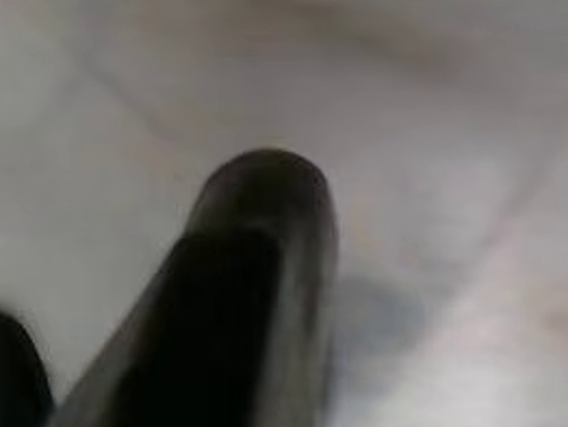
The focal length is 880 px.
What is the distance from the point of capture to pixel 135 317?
0.247 ft

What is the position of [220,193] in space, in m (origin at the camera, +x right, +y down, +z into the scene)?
(-0.006, -0.002, 0.091)

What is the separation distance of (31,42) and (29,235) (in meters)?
0.14

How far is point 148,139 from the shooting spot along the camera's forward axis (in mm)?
656

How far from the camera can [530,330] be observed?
618mm

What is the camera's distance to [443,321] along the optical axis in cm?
62.5

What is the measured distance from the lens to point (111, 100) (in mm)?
659

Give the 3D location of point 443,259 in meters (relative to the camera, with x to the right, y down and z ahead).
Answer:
(0.115, 0.032, 0.623)

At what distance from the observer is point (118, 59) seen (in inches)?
25.86

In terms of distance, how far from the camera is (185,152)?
2.137 feet

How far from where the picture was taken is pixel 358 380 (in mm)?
638

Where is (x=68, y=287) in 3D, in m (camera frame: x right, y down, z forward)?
(-0.154, 0.052, 0.672)

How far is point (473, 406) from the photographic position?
2.055ft
